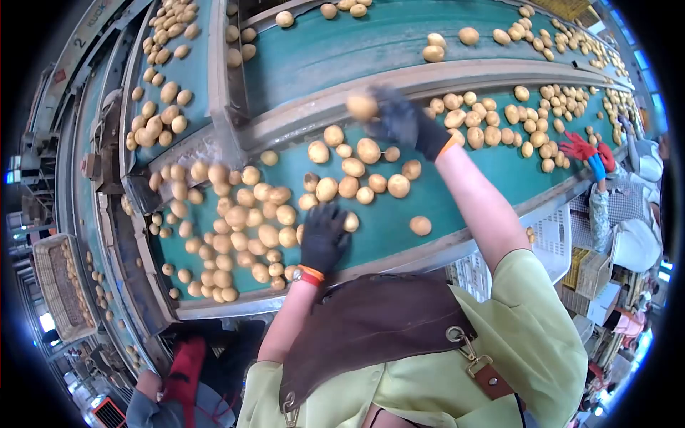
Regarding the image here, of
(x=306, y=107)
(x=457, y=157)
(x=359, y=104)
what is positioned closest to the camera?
(x=457, y=157)

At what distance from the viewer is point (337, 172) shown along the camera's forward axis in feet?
1.976

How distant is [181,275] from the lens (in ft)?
2.050

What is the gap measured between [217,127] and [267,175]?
22.1 cm

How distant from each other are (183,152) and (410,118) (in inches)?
24.96

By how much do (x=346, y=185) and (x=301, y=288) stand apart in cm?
27.0

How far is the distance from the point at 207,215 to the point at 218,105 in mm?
386

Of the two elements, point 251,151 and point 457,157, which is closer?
point 457,157

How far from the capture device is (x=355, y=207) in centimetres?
58.1

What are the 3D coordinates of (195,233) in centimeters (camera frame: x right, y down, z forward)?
(-51.1, 8.7, 63.9)

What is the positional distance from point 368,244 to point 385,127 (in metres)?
0.330

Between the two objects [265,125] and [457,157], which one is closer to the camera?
[457,157]

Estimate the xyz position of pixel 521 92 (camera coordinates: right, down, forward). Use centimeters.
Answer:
(59.3, -38.5, 46.6)

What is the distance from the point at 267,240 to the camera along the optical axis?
567mm

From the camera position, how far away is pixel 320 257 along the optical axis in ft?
1.615

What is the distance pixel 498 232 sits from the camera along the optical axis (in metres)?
0.304

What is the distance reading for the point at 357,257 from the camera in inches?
24.65

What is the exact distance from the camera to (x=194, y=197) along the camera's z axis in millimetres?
607

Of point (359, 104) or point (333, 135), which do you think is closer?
point (359, 104)

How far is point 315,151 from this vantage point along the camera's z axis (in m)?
0.540

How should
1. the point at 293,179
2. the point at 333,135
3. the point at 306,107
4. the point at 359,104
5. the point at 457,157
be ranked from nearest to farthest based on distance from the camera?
the point at 457,157, the point at 359,104, the point at 306,107, the point at 333,135, the point at 293,179

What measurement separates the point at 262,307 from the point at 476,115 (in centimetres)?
83.9

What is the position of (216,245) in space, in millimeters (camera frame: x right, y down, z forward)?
(-384, 114, 588)
